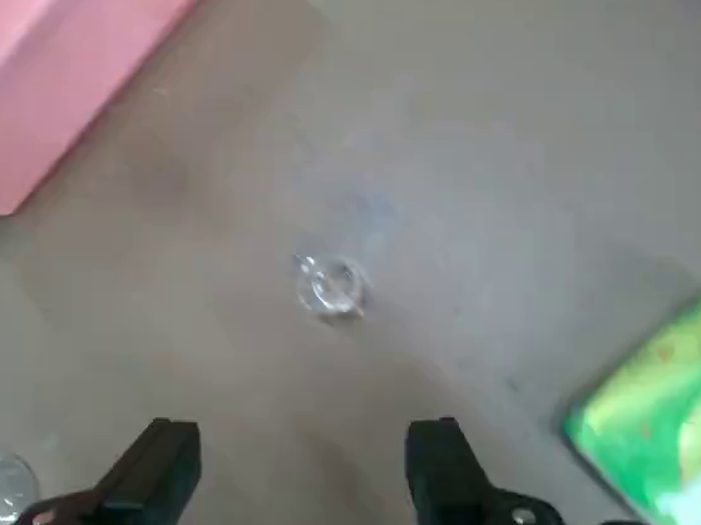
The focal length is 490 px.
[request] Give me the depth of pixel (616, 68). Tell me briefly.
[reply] 13.3 inches from the camera.
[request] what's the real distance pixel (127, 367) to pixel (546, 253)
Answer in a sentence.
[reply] They're about 12.9 inches apart.
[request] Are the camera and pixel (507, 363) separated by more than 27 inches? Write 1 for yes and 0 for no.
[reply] 0
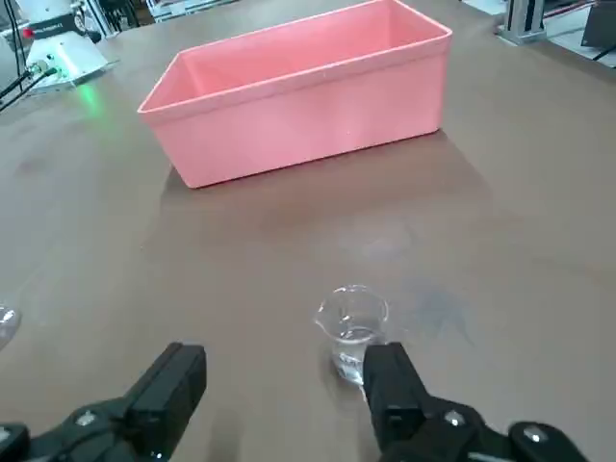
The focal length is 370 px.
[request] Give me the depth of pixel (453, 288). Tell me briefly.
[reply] 10.2 inches from the camera.
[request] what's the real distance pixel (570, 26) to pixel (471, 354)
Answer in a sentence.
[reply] They're about 24.6 inches apart.
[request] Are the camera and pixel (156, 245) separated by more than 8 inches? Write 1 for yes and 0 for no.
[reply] 1
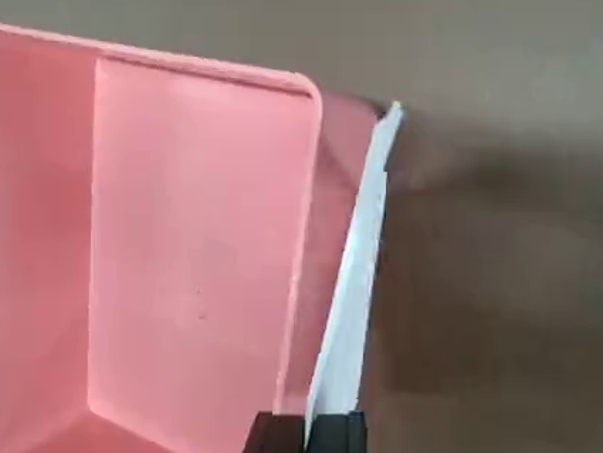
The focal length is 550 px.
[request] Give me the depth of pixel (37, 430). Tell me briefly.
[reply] 17.7 inches from the camera.
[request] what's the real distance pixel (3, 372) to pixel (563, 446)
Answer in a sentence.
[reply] They're about 15.4 inches apart.
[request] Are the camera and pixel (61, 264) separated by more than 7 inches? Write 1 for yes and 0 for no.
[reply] 1
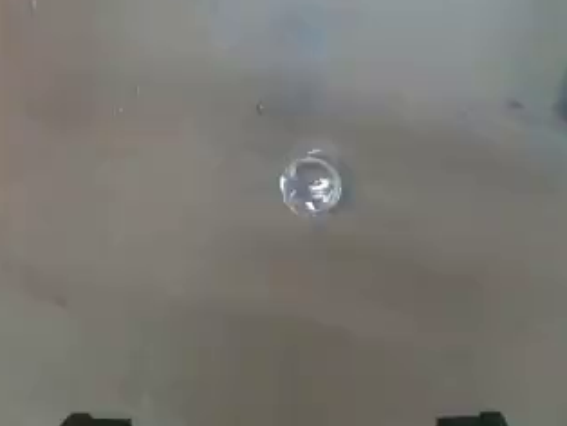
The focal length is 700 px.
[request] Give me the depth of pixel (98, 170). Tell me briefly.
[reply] 20.6 inches from the camera.
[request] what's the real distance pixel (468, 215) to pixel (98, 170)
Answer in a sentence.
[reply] They're about 10.7 inches apart.
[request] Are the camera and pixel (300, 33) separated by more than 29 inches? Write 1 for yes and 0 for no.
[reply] 0
